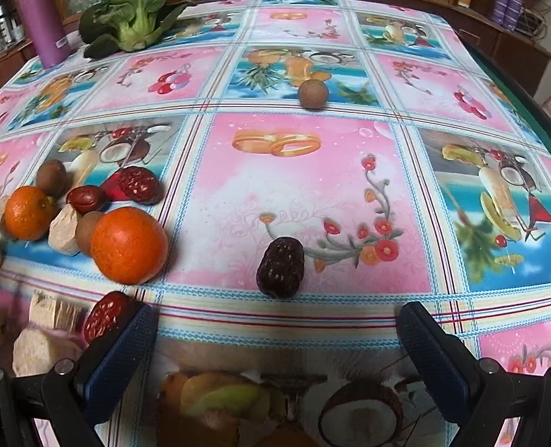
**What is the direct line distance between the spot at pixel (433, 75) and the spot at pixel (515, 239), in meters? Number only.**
0.209

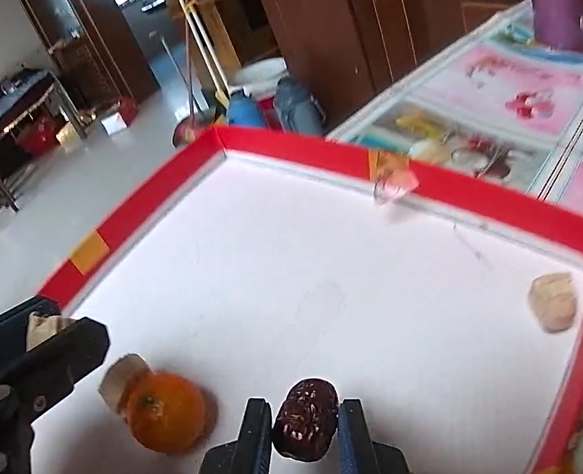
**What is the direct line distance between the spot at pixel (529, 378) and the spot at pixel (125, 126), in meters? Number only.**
3.324

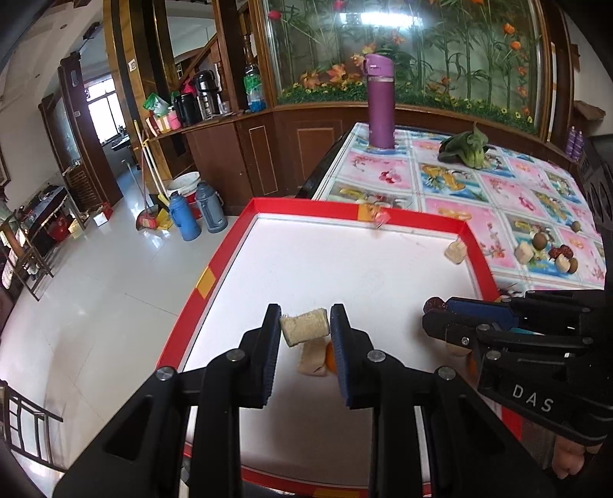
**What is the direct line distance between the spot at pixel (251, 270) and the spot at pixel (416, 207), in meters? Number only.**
0.240

